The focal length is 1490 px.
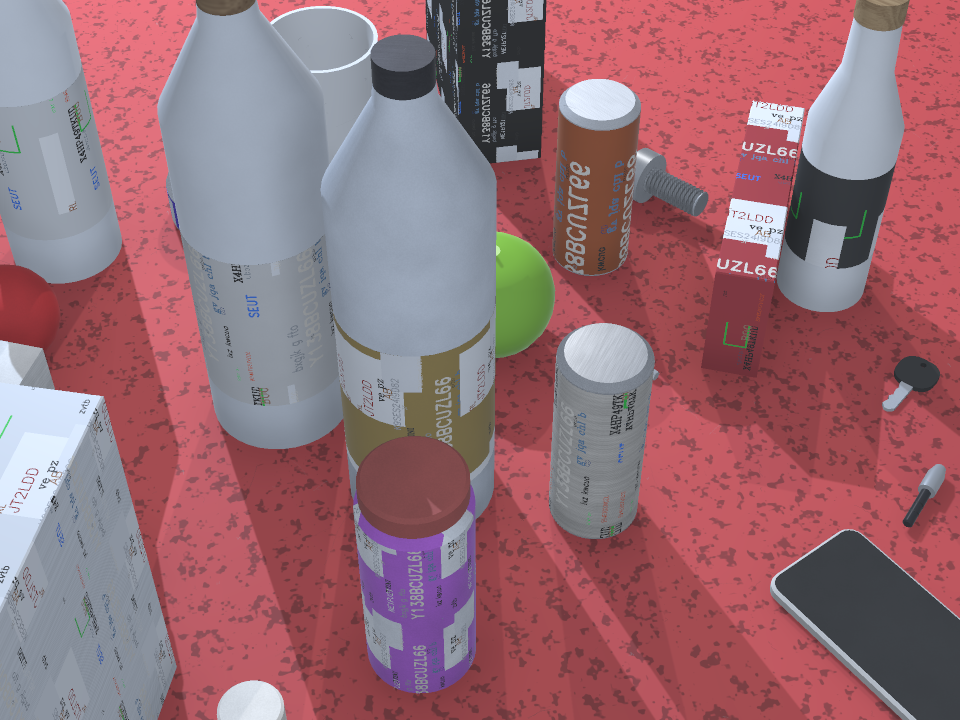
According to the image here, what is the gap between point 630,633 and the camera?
2.735 feet

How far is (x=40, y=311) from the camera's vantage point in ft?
3.108

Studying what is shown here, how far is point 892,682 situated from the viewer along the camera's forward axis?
0.802 meters

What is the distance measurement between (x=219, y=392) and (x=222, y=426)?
0.036m

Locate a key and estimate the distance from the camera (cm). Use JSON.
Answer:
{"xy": [911, 379], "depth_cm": 96.4}

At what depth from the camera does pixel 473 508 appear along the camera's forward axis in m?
0.727

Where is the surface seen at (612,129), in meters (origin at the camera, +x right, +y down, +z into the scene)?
(0.084, -0.146, 0.943)

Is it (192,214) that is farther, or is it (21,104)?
(21,104)

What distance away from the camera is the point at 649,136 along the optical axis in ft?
3.768

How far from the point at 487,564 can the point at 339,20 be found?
438 mm

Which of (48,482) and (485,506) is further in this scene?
(485,506)

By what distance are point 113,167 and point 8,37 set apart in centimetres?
23.2

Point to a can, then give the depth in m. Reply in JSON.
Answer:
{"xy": [595, 176], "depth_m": 0.970}

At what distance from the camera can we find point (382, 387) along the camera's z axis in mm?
789

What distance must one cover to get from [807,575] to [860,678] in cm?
6.8

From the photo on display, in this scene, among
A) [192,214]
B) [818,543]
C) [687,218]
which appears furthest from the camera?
[687,218]

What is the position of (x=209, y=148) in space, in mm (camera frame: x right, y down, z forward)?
(-139, -108, 762)

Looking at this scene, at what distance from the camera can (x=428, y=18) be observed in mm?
1199

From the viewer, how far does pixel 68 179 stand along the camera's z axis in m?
0.977
